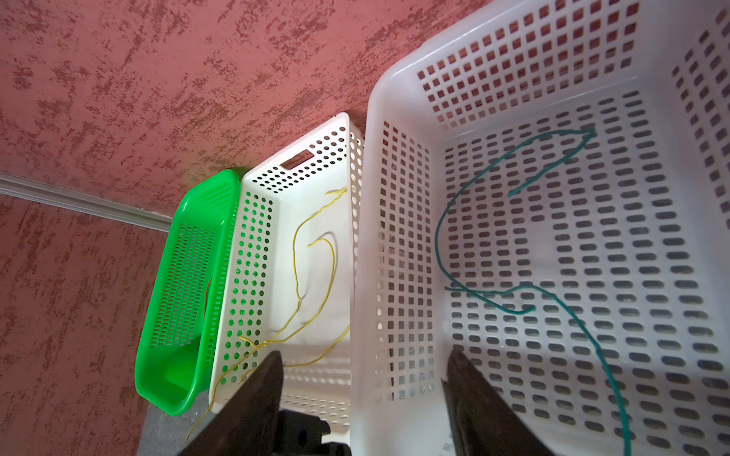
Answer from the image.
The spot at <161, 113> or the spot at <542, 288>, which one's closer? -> The spot at <542, 288>
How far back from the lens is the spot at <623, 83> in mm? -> 225mm
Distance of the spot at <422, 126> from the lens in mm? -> 300mm
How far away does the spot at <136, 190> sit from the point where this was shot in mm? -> 595mm
